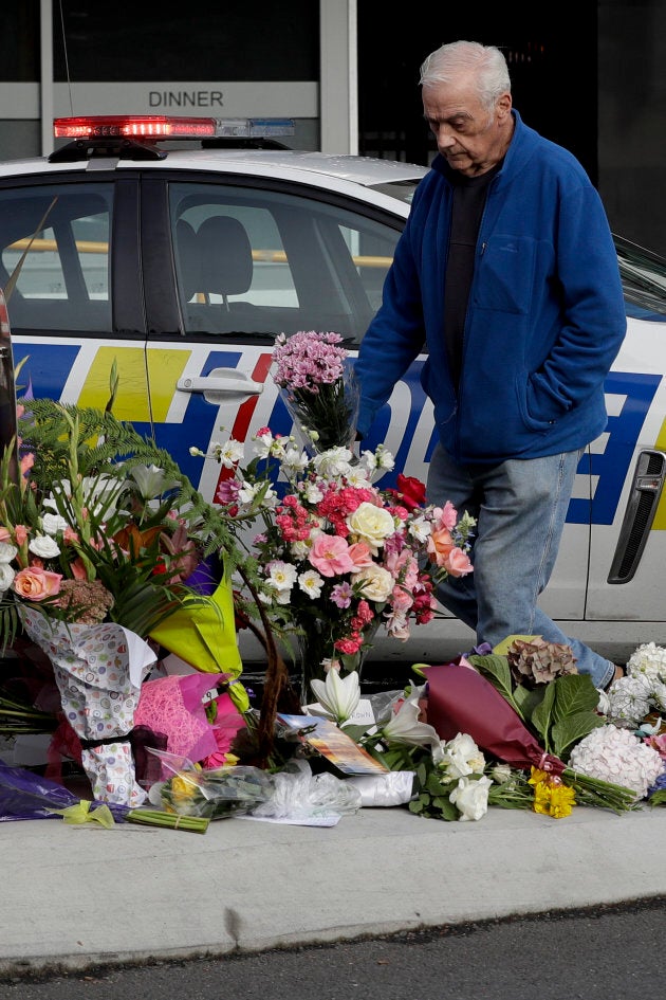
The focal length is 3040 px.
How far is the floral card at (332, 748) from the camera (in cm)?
659.0
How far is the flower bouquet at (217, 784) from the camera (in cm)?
635.2
